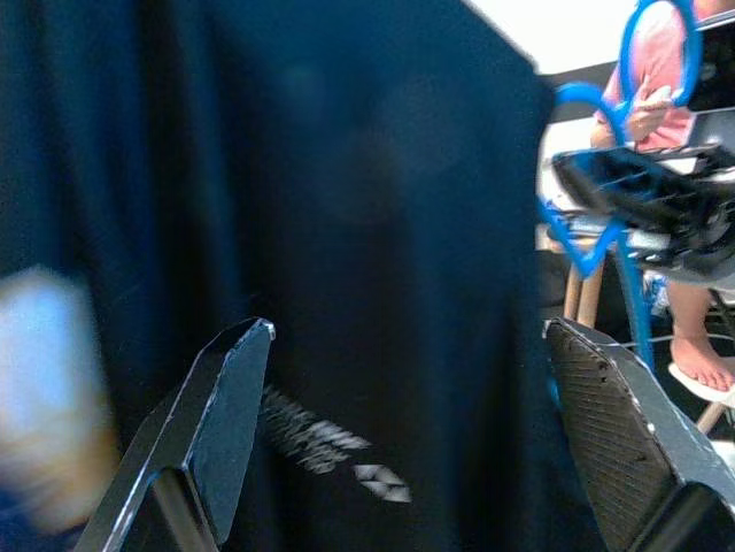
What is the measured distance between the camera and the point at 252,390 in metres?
0.10

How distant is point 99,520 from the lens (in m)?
0.06

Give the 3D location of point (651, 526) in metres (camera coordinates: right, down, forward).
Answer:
(0.042, 0.038, 0.070)

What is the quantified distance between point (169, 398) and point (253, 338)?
0.076 ft

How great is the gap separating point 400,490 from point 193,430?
132 mm

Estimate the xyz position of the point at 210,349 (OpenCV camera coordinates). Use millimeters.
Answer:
(-31, 15, 90)

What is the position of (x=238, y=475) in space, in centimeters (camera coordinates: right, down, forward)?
(-2.5, 3.7, 8.5)

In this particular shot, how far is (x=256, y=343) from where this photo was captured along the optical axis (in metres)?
0.10

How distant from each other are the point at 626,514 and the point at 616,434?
0.041 feet

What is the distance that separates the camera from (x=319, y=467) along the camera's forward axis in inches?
7.25

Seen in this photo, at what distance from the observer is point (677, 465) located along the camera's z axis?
66 millimetres

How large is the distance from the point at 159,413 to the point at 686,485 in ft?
0.26

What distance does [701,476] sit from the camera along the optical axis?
64mm

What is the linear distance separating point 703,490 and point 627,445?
0.043 feet

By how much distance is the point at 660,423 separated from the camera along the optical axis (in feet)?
0.23

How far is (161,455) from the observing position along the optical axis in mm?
68

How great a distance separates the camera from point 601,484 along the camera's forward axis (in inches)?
3.24
